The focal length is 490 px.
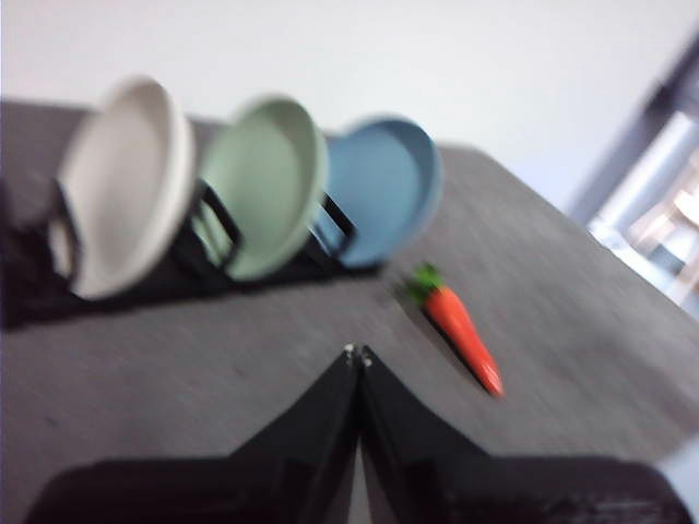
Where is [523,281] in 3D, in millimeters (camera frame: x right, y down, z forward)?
(261, 29, 781)

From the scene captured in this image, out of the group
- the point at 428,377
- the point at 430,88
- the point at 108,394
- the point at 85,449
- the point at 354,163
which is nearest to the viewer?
the point at 85,449

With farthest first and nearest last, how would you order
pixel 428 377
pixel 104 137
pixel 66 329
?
1. pixel 428 377
2. pixel 104 137
3. pixel 66 329

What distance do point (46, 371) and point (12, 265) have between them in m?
0.10

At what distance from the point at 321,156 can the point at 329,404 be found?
15.42 inches

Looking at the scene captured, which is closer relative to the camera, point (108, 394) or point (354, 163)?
point (108, 394)

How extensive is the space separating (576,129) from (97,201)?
1361mm

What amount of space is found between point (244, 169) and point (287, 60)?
1.286 feet

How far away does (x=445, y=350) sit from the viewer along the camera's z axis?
1.897 feet

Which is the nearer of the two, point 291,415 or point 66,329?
point 291,415

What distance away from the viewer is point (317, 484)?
76 mm

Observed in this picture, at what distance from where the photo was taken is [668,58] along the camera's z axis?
4.699 feet

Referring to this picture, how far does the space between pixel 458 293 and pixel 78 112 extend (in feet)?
1.95

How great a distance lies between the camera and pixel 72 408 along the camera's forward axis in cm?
37.4

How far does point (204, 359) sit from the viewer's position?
451mm

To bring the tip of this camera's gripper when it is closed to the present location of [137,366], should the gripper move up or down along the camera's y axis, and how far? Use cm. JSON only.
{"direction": "down", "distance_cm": 6.1}

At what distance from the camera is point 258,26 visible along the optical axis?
793 millimetres

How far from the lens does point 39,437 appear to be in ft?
1.15

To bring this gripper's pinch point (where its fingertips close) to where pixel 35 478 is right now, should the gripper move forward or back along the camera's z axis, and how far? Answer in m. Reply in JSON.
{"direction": "forward", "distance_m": 0.196}

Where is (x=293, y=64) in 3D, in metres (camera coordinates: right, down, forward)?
(-0.113, -0.347, 0.872)

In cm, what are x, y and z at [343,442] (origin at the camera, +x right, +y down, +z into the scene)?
(-0.3, 3.7, 10.2)

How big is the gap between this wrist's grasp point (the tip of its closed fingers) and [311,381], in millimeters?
355

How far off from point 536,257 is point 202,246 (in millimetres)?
582

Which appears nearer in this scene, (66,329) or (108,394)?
(108,394)

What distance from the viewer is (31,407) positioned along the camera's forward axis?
0.36 metres

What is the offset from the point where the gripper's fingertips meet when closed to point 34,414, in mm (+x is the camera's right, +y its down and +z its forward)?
(-234, 83, 228)

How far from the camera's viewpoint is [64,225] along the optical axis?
1.372 feet
